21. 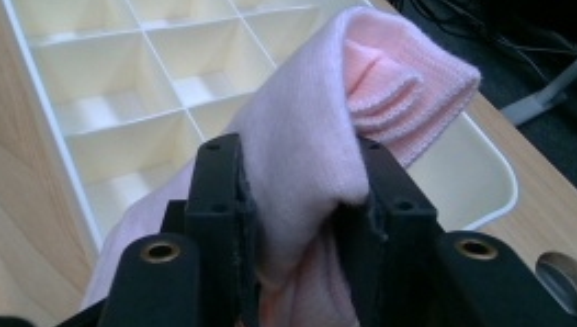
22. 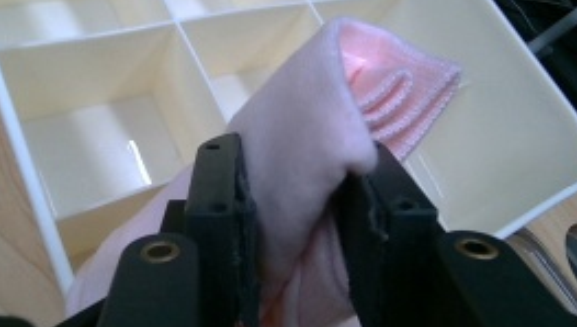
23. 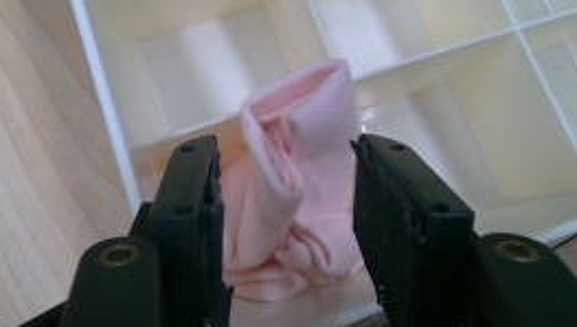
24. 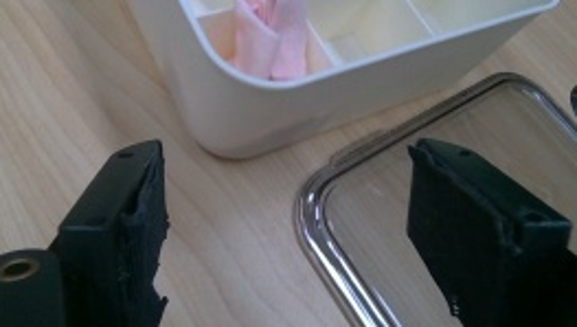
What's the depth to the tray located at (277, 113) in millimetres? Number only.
195

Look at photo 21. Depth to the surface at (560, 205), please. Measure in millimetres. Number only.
360

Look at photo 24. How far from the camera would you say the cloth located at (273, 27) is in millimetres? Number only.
206

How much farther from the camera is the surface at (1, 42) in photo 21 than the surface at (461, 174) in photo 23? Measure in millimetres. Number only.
77

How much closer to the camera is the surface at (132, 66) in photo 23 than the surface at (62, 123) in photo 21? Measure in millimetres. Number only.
69

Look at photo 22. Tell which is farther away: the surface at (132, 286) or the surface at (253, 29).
surface at (253, 29)

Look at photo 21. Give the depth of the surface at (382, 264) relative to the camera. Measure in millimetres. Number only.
74

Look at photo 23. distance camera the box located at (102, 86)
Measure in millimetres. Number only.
109

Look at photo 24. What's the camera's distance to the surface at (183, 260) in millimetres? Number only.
209

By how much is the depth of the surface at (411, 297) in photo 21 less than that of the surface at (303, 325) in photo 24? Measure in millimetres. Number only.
138

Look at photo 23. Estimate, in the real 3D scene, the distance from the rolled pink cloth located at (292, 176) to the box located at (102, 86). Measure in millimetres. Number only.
56

